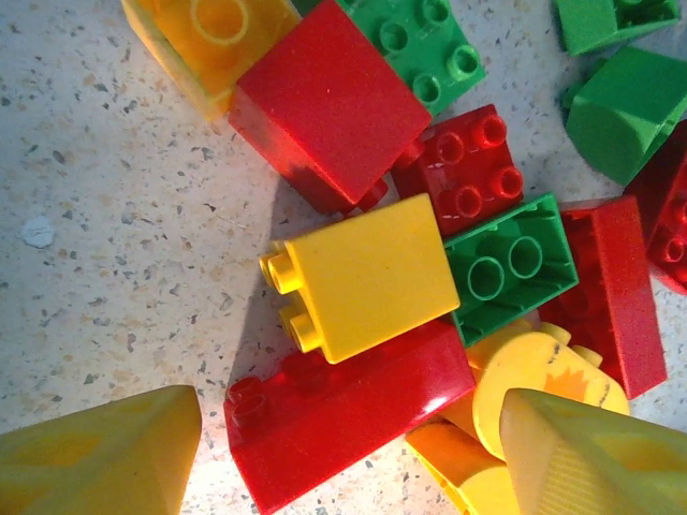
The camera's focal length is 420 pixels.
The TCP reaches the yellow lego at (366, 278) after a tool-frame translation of 0.4 cm to the right, 2.2 cm up and 2.0 cm forward.
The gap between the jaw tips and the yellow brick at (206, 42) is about 9.2 cm.
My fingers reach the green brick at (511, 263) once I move 4.8 cm to the right, 1.4 cm up and 4.4 cm forward.
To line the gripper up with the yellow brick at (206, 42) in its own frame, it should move 3.4 cm to the left and 7.3 cm up.
